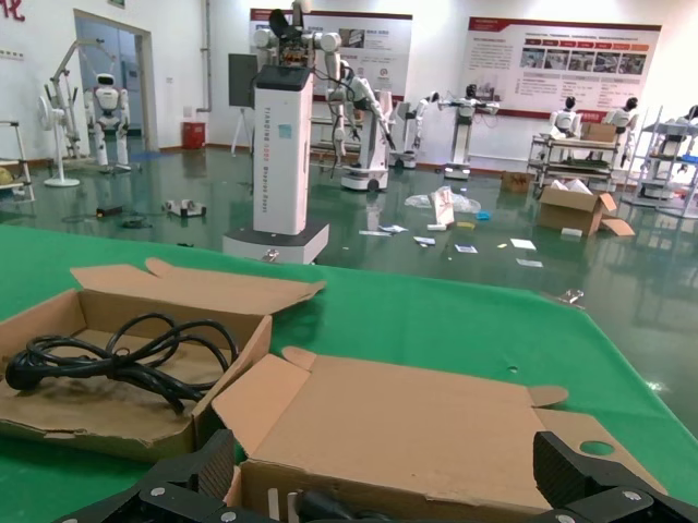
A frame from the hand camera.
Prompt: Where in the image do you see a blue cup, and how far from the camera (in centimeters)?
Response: The camera can't see the blue cup from here.

